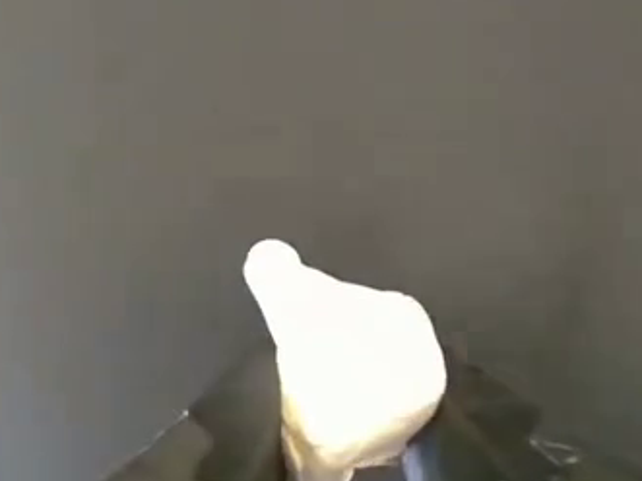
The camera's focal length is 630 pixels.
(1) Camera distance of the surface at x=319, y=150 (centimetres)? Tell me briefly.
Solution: Roughly 13.6 cm.
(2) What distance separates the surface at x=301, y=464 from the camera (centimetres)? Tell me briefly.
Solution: 8.8 cm from the camera.
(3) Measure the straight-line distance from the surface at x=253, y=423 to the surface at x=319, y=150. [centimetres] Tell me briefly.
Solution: approx 7.6 cm
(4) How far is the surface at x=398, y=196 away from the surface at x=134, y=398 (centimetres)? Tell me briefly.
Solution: 7.2 cm or so.
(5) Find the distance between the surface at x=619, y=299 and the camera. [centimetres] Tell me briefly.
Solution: 13.3 cm or so.
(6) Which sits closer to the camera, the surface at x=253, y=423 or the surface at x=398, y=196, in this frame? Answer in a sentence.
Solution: That's the surface at x=253, y=423.
